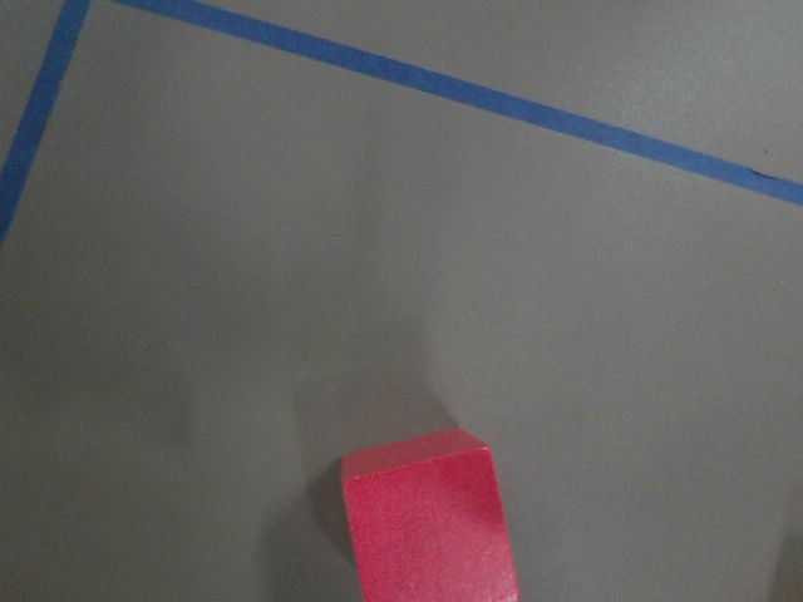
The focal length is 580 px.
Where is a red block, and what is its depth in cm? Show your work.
Position in the image: (430, 539)
Edges: (353, 540), (502, 512)
Size in pixels = sqrt((502 - 353)**2 + (540 - 512)**2) = 152 px
Physical size ~ 4.8 cm
Distance = focal length * physical size / size in pixels = 580 * 4.8 / 152 = 18.3 cm
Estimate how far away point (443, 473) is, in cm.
18.6
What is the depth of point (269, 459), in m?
0.229
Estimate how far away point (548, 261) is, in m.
0.248
